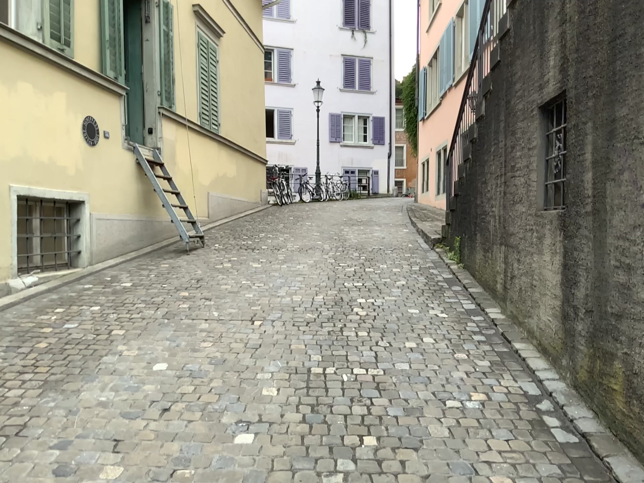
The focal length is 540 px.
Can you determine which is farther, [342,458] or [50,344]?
[50,344]

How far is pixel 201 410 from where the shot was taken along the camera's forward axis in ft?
9.30

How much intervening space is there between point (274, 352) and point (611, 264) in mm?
2117

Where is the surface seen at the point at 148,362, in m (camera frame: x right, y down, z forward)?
(-1.08, 0.77, 3.42)

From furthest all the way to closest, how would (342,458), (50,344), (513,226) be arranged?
1. (513,226)
2. (50,344)
3. (342,458)

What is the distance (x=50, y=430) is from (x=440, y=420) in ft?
6.38

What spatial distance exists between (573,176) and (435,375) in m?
1.44

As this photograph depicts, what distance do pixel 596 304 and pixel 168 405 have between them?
233cm

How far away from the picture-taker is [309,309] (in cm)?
461

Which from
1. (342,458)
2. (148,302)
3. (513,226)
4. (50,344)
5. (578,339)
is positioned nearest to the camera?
(342,458)

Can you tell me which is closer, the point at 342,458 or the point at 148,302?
the point at 342,458

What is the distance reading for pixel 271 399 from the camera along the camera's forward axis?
2.97m

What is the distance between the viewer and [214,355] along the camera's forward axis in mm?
3582

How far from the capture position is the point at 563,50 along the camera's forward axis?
3.27 meters

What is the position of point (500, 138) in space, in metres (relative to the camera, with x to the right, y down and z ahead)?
(1.61, -0.90, 4.68)

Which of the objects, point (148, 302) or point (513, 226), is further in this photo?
point (148, 302)

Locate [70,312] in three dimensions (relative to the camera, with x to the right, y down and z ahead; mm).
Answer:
(-2014, 574, 4375)

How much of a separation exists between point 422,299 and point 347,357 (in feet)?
5.19

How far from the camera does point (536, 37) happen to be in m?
3.78

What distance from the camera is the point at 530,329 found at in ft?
12.6

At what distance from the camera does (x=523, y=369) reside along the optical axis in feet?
11.2

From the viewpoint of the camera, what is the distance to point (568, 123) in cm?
319

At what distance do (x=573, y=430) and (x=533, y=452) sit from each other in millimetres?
321
